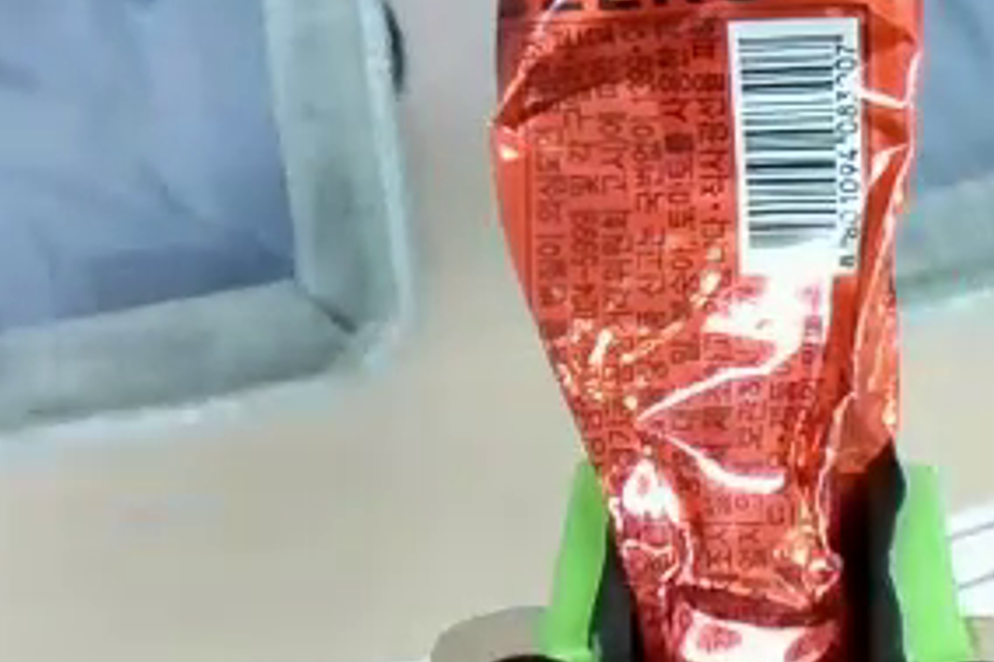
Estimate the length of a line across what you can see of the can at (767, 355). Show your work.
Real size ≈ 3.8 cm
Endpoints: (546, 347), (896, 360)
Apparent size = √((896 − 546)² + (360 − 347)²) = 350 px
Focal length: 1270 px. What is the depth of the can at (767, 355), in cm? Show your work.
Distance from the camera = focal length × real size ÷ apparent size = 1270 × 3.8 ÷ 350 = 13.8 cm
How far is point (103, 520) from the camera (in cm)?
43.1
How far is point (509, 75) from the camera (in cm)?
13.5
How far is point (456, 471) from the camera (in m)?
0.461
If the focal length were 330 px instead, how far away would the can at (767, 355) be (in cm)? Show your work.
Distance from the camera = focal length × real size ÷ apparent size = 330 × 3.8 ÷ 350 = 3.6 cm
